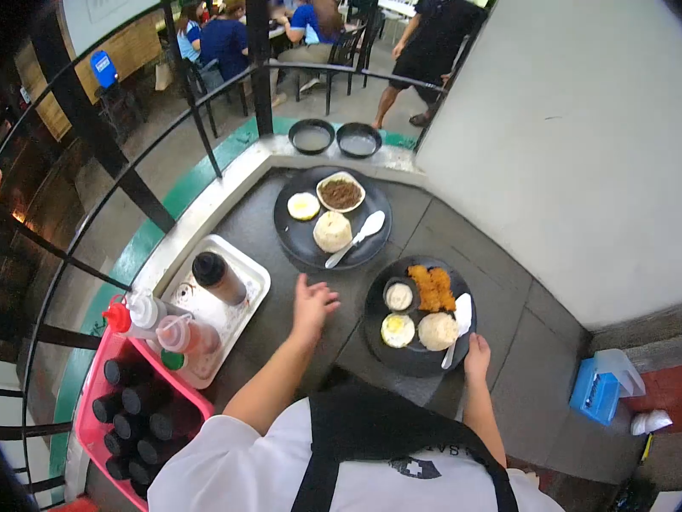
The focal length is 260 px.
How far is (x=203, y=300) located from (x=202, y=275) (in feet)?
0.636

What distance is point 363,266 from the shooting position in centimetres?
57.7

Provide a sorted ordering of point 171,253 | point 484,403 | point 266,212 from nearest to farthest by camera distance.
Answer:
point 484,403 < point 171,253 < point 266,212

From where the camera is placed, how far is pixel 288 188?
618mm

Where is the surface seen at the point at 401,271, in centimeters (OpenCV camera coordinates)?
(13.3, 3.5, 57.0)

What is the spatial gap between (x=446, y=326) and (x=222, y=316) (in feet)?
1.540

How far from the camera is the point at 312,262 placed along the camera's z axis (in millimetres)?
568

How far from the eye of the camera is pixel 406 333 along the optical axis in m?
0.524

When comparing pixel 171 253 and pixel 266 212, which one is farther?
pixel 266 212

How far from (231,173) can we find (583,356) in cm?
119.7

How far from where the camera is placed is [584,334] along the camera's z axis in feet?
1.895

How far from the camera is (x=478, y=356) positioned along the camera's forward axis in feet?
1.581

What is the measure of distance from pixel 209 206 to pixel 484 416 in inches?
29.17

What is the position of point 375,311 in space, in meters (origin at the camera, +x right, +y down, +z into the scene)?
(0.071, 0.114, 0.535)

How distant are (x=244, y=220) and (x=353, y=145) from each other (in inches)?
12.61

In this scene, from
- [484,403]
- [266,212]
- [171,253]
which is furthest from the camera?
[266,212]

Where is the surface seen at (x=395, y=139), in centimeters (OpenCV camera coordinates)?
(15.2, -34.1, 70.0)

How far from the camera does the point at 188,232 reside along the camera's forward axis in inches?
20.11

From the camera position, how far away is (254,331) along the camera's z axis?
510mm

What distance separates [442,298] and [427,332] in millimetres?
91

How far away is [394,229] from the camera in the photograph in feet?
2.035
